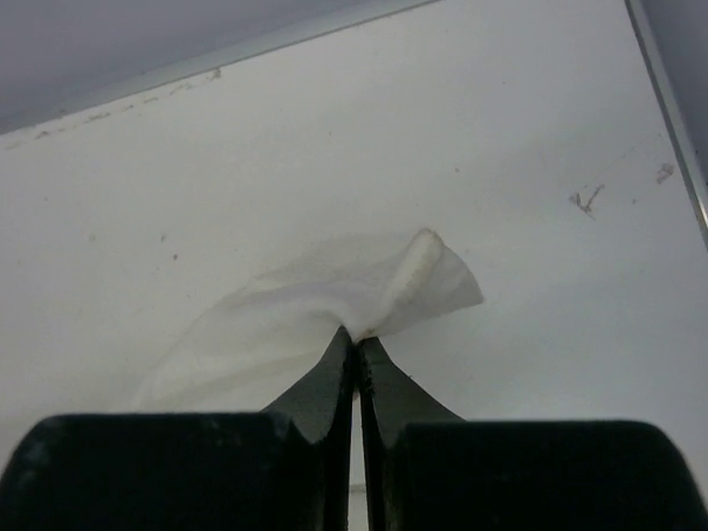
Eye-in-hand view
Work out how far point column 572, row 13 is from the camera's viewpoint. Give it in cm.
47.7cm
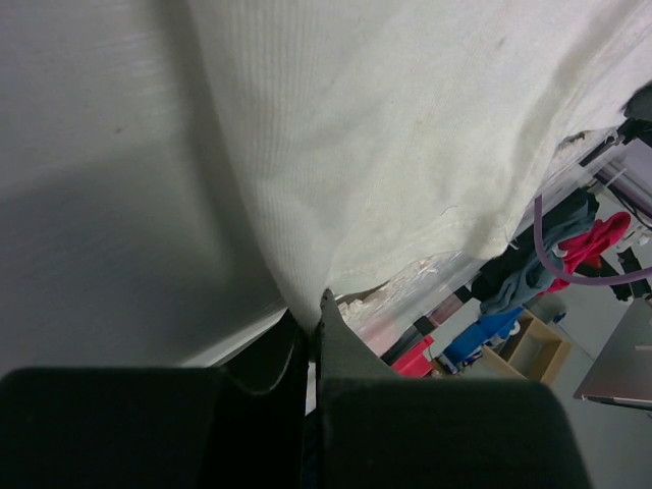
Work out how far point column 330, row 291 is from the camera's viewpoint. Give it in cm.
14.2cm
